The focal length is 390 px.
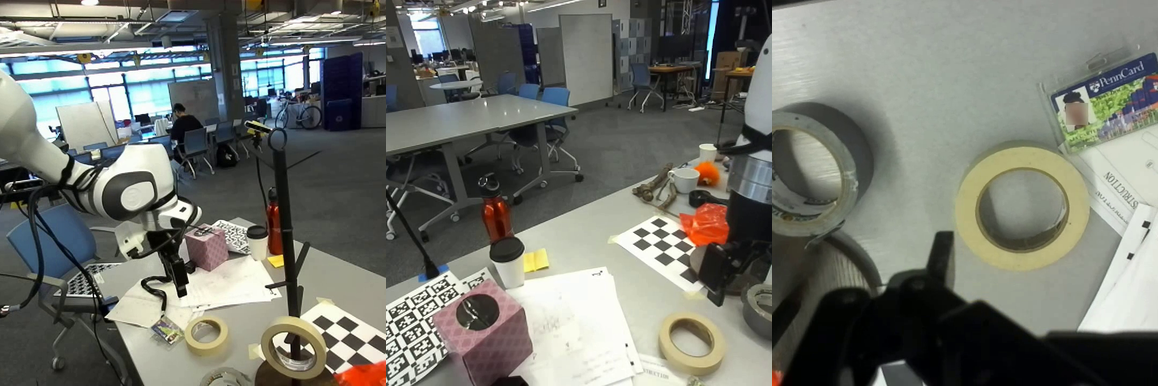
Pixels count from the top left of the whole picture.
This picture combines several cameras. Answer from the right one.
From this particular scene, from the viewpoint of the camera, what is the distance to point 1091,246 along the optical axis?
14.99 inches

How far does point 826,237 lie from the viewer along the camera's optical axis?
14.88 inches

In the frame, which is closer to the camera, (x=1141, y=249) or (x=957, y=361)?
(x=957, y=361)

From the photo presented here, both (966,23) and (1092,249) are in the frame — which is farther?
(1092,249)

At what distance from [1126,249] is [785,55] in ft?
1.15

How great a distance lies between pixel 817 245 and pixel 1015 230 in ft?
0.61

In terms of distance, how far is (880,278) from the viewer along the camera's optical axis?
40.1 cm

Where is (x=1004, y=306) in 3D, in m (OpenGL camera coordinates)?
(0.042, -0.119, -0.410)

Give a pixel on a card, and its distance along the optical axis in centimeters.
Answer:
(1110, 102), 31.6 centimeters

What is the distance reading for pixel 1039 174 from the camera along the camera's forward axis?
0.35 meters

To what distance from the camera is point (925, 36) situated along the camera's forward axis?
1.030 ft

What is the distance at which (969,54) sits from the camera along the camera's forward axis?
0.32 meters

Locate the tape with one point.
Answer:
[1023, 259]

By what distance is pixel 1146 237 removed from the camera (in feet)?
1.22

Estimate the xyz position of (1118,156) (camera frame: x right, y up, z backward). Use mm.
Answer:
(136, 33, -344)

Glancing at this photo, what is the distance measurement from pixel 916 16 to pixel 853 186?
0.14 meters

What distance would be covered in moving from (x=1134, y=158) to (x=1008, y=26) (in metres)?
0.16

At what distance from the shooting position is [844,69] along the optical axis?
32.6 cm

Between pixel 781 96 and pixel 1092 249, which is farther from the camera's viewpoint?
pixel 1092 249

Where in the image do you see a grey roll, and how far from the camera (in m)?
(855, 150), 0.315 m
